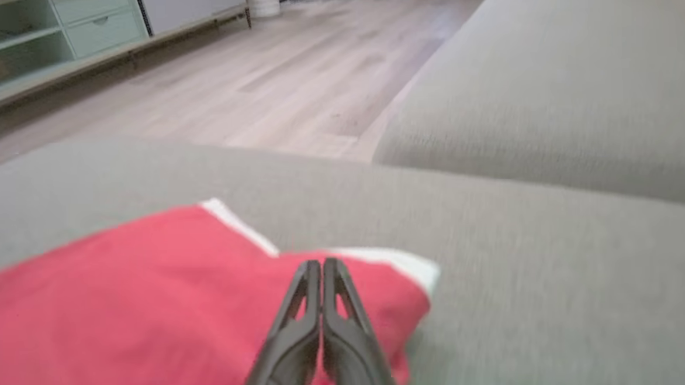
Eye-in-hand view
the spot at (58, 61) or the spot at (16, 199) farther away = spot at (58, 61)
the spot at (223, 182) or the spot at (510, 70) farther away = spot at (510, 70)
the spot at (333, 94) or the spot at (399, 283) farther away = spot at (333, 94)
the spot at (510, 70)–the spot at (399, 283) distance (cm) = 48.6
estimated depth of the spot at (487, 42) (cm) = 68.0
